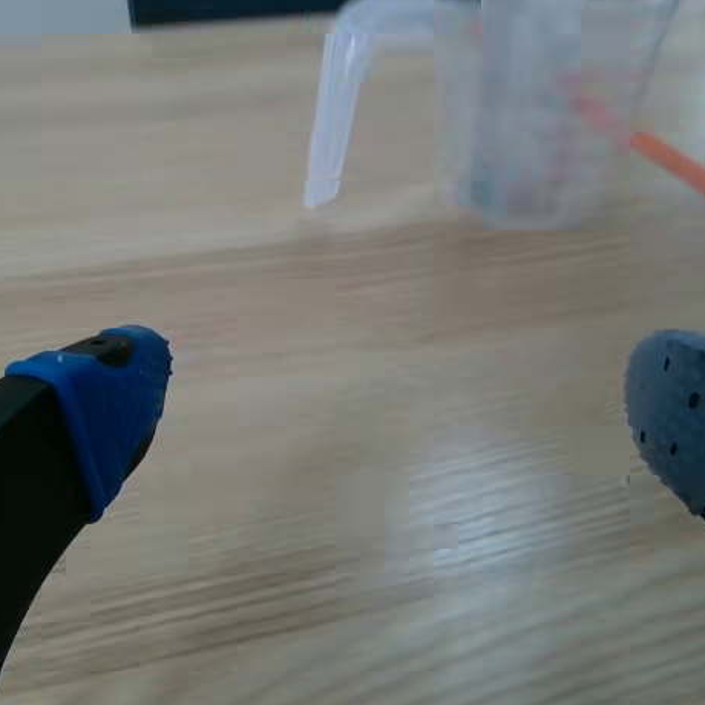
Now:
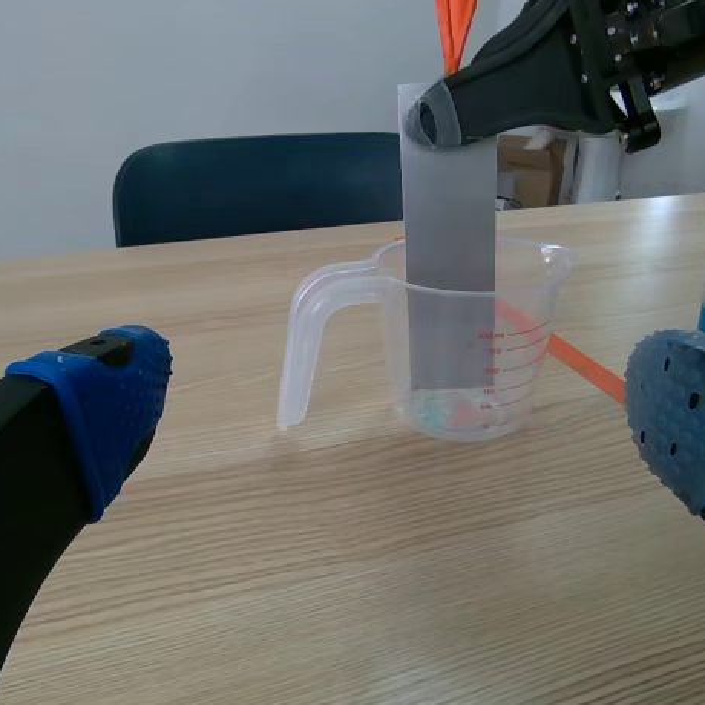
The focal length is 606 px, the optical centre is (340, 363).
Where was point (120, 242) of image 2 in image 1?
[138, 30]
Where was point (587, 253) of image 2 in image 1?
[683, 44]
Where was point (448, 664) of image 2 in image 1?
[492, 456]
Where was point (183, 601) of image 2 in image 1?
[194, 379]
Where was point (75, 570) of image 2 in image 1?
hidden
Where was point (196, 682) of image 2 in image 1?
[206, 459]
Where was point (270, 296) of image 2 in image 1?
[304, 81]
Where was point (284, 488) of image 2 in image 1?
[312, 272]
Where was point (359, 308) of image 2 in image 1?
[406, 95]
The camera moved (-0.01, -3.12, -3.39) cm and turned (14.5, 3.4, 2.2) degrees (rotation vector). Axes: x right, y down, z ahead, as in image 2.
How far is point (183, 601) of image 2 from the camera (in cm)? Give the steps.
In image 1: (194, 379)
Lens distortion: small
Without the rotation = (194, 379) rotated by (-14.5, -3.4, -2.2) degrees = (152, 545)
Parallax in y = 545 - 601 = -56 px
Pixels from centre = 545 - 363 = 182 px
Depth = (focal length × move down - pixels from centre × move ahead) / parallax = (606 × (-3.12) - 182 × (-3.39)) / (-56) = (-1890.72 - (-616.98)) / (-56) = -1273.74 / (-56) = 22.7 cm
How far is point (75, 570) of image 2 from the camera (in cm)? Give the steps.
In image 1: hidden, so can't triangulate
Depth by eye ≈ 23.1 cm
